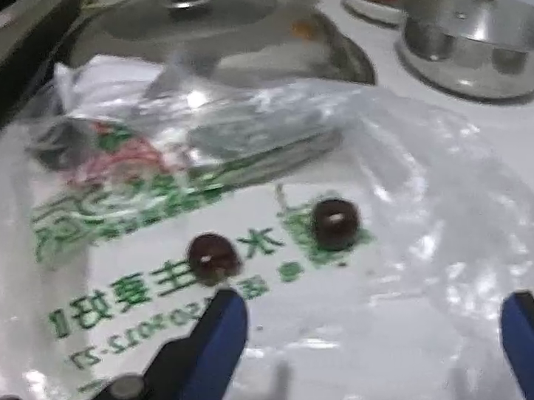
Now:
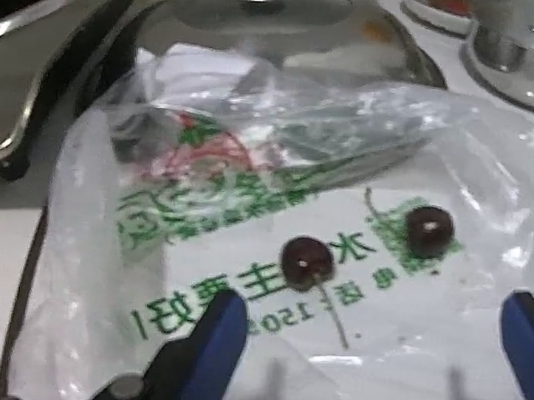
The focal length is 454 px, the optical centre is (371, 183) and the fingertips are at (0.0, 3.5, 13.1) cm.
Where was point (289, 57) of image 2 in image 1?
[222, 60]
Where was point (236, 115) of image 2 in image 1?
[145, 120]
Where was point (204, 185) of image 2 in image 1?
[123, 188]
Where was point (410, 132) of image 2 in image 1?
[311, 126]
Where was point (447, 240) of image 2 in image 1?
[354, 231]
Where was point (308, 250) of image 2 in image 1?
[212, 246]
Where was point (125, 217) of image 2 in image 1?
[51, 222]
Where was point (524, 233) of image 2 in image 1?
[433, 222]
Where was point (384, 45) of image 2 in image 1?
[311, 42]
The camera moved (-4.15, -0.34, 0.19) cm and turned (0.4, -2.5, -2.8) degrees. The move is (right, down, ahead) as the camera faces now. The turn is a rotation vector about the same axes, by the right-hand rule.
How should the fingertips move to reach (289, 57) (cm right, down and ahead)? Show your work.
Match in image 1: (222, 60)
Lens distortion: too large to triangulate
Depth by eye ~ 30.1 cm
Right of the camera ~ -5.6 cm
Down from the camera ~ -8.7 cm
Offset = (right, down, depth) - fingertips = (-5.6, -8.7, 30.1) - (0.0, 3.5, 13.1) = (-5.6, -12.2, 17.0) cm
Is that point where the fingertips would close? no
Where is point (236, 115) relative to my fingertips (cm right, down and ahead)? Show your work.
Match in image 1: (145, 120)
Lens distortion: too large to triangulate
Depth by eye ~ 23.7 cm
Right of the camera ~ -7.3 cm
Down from the camera ~ -3.7 cm
Offset = (right, down, depth) - fingertips = (-7.3, -3.7, 23.7) - (0.0, 3.5, 13.1) = (-7.3, -7.2, 10.6) cm
Is that point where the fingertips would close? no
